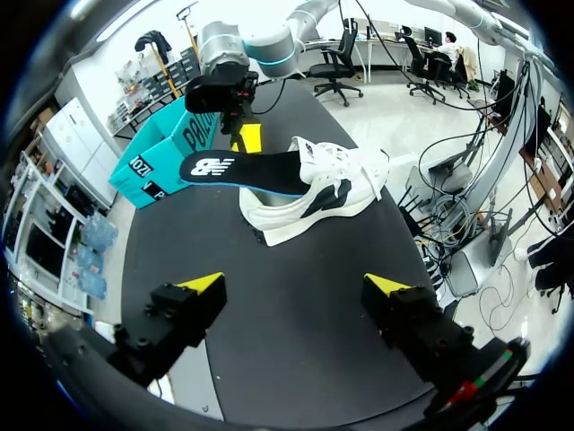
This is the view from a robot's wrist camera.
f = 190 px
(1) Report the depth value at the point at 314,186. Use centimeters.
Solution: About 26.3 centimeters
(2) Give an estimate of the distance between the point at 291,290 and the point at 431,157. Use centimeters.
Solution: About 173.1 centimeters
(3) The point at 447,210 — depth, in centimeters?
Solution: About 79.0 centimeters
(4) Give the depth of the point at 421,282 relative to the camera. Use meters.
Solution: About 0.238 meters
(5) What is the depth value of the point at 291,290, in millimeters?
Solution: About 279 millimeters
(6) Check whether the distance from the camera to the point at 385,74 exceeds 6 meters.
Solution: No
